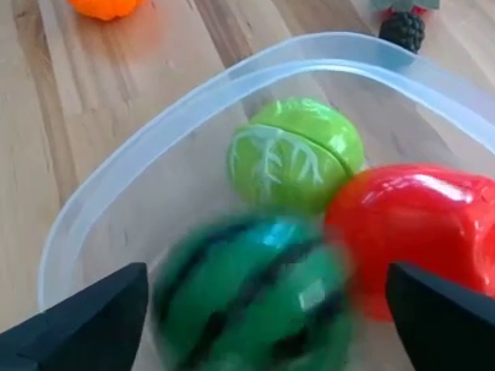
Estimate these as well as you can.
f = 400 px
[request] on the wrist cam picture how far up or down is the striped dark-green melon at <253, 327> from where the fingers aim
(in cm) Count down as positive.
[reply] +0.4
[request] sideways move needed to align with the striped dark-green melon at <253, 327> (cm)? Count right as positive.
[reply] -0.6
